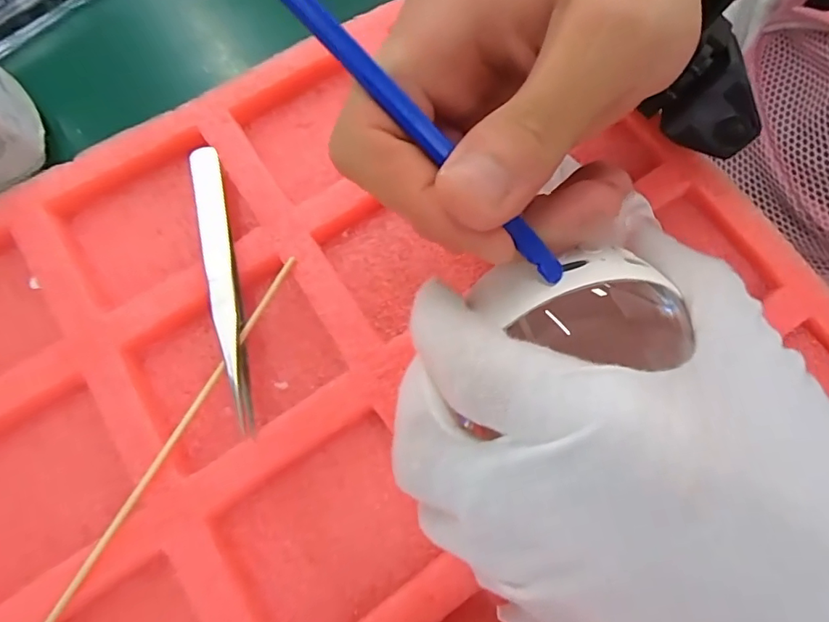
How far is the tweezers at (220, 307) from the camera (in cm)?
19.0
